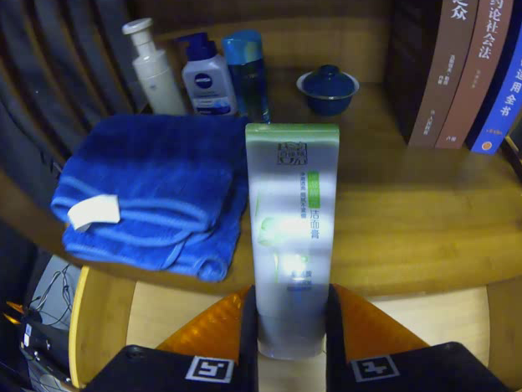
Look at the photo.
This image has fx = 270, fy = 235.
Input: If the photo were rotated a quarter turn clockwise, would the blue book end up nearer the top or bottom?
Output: Bottom.
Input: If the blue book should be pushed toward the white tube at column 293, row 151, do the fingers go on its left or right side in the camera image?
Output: Right.
